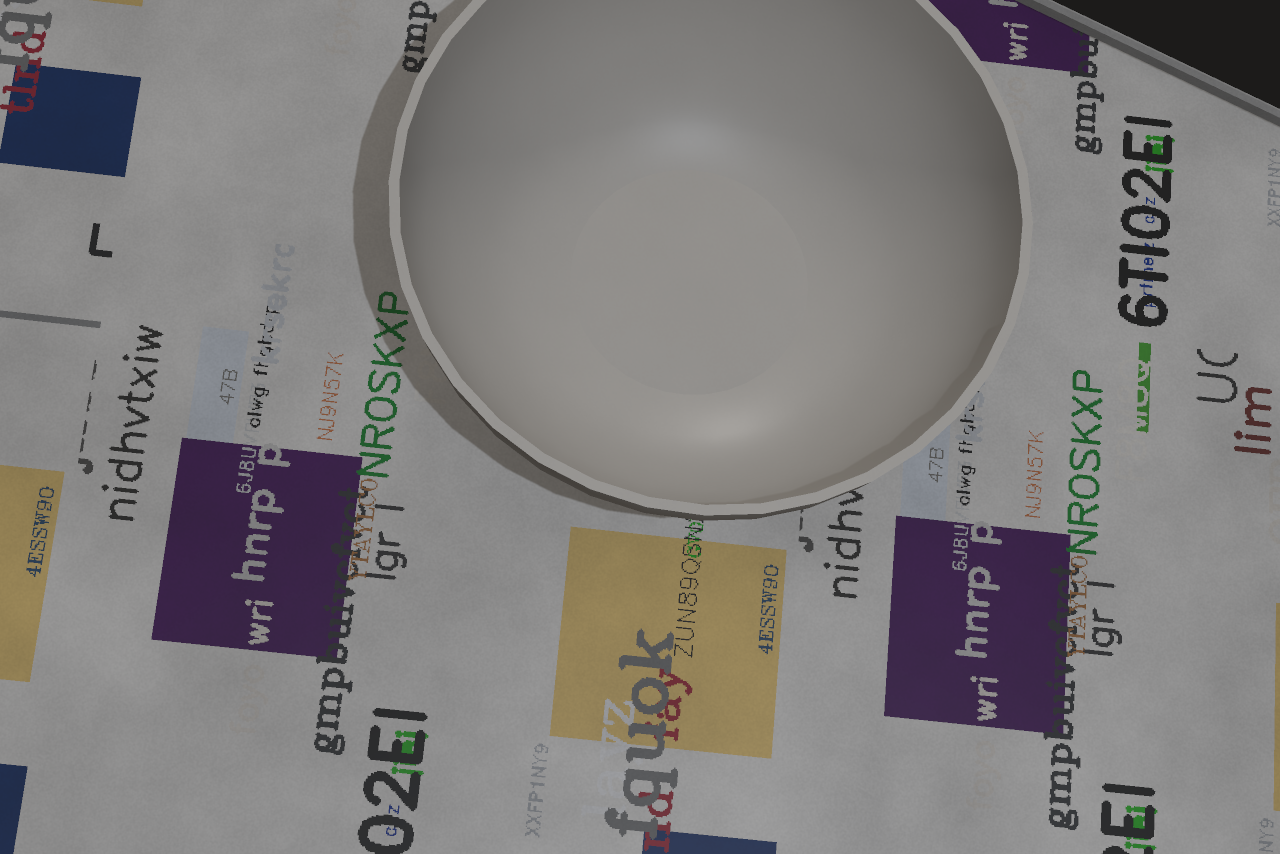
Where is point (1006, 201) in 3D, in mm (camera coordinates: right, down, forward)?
(107, -66, 694)

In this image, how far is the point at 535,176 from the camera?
735mm

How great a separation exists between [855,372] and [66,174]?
25.0 centimetres

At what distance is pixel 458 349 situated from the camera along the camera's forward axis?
69.0cm

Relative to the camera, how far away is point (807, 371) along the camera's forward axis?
73.0 cm

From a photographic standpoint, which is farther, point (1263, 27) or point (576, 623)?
point (1263, 27)

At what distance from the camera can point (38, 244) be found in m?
0.728

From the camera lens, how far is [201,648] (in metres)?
0.697

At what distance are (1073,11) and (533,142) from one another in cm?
18.4

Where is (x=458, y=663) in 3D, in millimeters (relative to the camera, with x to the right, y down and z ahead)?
(-54, 70, 702)

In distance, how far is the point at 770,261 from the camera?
0.742 m

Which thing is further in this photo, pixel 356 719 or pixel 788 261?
pixel 788 261

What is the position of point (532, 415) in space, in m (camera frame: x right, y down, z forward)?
(-0.032, -0.003, 0.699)

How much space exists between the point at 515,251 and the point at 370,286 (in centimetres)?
4.6

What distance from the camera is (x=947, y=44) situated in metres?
0.700

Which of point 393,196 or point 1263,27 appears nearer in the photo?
point 393,196

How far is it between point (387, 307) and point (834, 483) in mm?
154

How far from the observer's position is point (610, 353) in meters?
0.729

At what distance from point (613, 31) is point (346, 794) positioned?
0.800 feet

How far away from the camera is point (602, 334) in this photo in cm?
73.1

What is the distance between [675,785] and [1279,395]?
22.8cm
